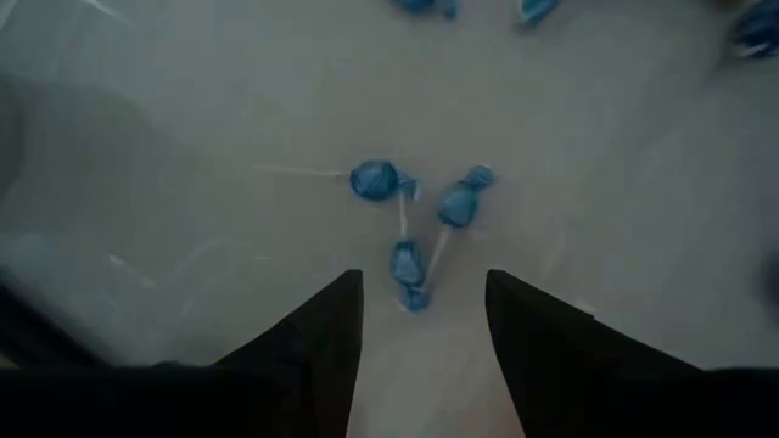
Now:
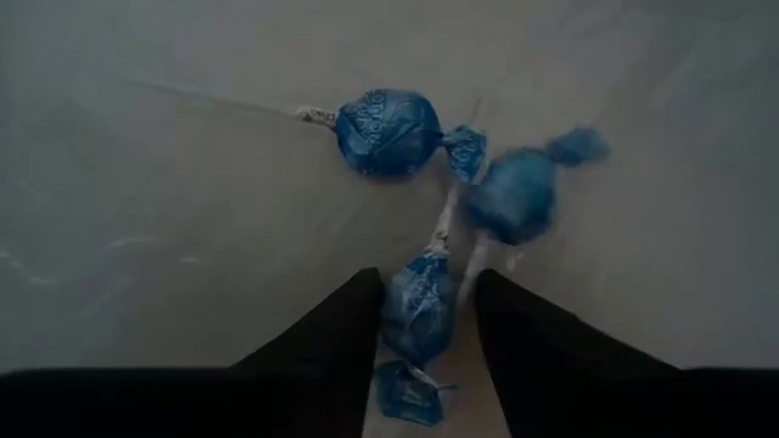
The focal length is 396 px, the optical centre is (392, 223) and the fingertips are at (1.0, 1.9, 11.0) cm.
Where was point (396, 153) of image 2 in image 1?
[377, 190]
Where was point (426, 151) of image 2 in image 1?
[390, 188]
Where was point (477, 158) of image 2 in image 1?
[414, 189]
